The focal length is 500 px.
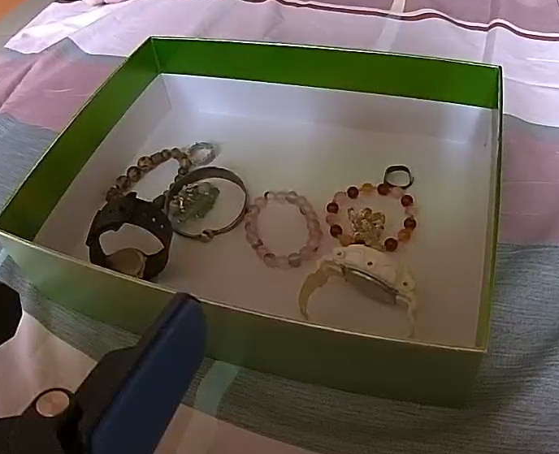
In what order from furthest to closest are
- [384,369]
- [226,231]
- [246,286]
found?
1. [226,231]
2. [246,286]
3. [384,369]

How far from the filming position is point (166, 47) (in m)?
0.38

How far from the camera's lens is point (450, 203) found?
1.038 ft

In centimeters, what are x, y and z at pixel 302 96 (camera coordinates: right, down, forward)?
(1.6, -9.7, 36.6)

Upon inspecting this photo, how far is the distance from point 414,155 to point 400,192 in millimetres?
41

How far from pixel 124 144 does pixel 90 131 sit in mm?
43

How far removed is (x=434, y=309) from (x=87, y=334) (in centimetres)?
21.3

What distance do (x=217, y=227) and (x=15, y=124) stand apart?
0.28m

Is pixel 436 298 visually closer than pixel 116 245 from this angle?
Yes

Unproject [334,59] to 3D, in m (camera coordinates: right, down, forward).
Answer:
(0.036, -0.115, 0.332)

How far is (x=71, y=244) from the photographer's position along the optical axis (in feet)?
1.12

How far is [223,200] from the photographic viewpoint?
0.35 meters

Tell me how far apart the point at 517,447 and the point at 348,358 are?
0.325 ft

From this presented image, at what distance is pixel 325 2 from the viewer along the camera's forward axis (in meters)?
0.53

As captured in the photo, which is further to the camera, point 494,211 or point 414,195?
point 414,195

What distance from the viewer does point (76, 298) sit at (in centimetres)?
28.7

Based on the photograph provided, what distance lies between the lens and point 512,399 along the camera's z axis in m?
0.23

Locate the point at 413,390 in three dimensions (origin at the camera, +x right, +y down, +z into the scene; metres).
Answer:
(0.060, 0.080, 0.226)

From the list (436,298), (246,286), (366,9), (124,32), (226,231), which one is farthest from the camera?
(124,32)

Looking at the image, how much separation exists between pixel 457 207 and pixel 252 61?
183 millimetres

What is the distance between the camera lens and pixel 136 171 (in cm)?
37.4

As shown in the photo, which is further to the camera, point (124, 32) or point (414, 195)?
point (124, 32)

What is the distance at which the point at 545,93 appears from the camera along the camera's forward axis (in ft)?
1.23
